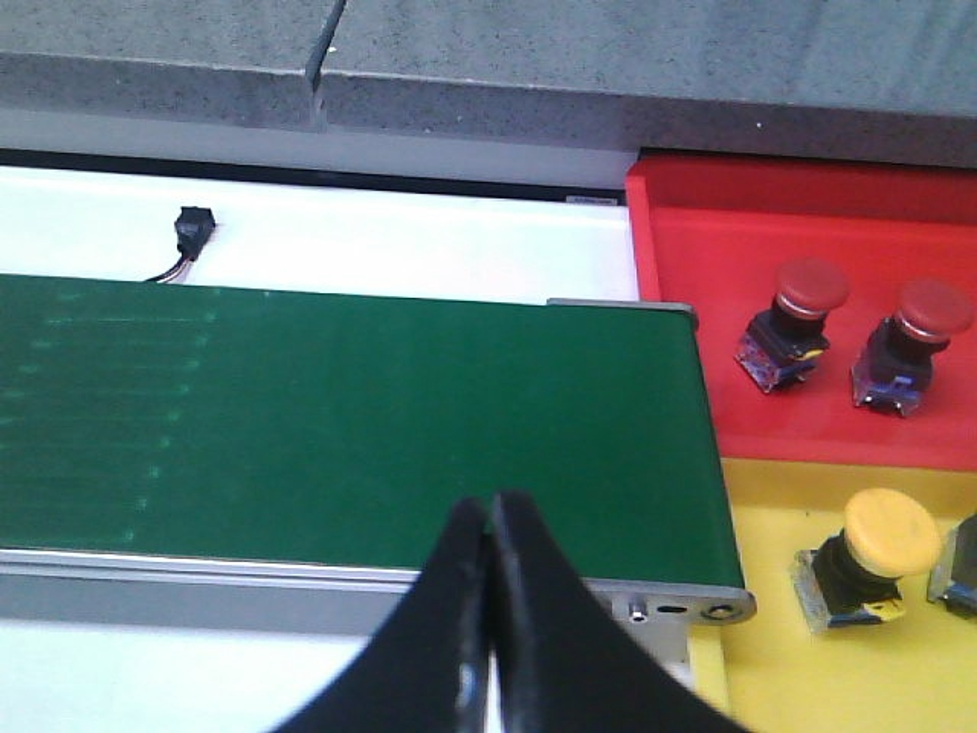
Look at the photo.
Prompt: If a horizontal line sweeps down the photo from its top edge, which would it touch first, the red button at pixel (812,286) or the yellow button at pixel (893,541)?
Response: the red button

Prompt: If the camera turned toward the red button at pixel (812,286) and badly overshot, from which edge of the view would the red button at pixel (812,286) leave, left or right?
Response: left

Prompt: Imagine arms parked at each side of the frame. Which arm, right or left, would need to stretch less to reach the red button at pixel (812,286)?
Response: right

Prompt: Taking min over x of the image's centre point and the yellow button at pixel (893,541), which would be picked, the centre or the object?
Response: the centre

